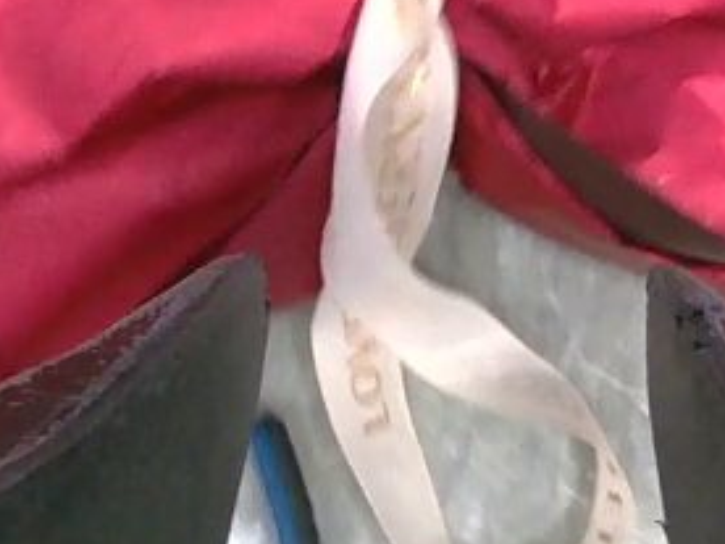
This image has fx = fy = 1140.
the point at (51, 182) camera distance (millimeters) = 257
the point at (673, 377) distance from viewpoint (millimeters) = 124
the point at (608, 174) depth value (millimeters) = 245
Distance (the point at (673, 377), the point at (421, 124)) (millimeters) = 138
lens-to-point at (53, 403) distance (millimeters) = 100
